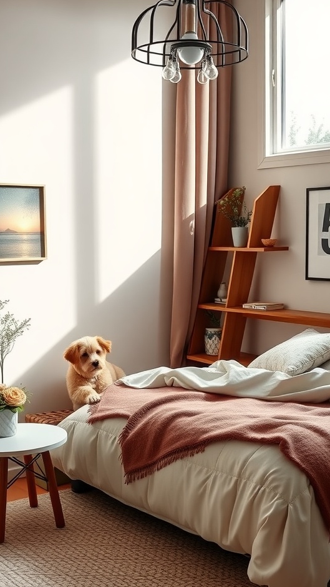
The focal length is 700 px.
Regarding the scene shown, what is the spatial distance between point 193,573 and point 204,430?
1.71 feet

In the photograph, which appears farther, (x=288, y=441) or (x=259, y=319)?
(x=259, y=319)

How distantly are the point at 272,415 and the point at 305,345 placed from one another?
0.74 m

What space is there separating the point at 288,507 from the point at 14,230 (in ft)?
7.11

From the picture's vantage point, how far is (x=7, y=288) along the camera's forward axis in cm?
373

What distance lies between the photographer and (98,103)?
4.07 m

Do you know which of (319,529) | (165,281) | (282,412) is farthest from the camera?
(165,281)

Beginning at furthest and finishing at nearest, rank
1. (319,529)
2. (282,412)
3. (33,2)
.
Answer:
1. (33,2)
2. (282,412)
3. (319,529)

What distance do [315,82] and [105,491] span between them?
8.60 feet

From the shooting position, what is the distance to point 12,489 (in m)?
3.61

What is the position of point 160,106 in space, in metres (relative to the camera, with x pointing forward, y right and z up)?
(4.36, -0.03, 1.15)

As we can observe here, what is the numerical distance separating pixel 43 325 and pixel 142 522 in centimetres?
130

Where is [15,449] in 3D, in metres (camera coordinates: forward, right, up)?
(2.79, -0.59, -0.62)

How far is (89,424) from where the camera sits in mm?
3208

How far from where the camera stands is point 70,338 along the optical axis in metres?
4.03

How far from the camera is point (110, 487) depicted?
307 centimetres

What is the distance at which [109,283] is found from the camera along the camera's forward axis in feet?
13.7

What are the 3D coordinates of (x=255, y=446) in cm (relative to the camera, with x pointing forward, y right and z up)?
(246, 32, -54)

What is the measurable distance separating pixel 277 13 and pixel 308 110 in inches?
24.9

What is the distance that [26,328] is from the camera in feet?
12.5

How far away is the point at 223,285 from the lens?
4.52 meters

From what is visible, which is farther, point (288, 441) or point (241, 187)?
point (241, 187)

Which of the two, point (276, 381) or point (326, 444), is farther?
point (276, 381)
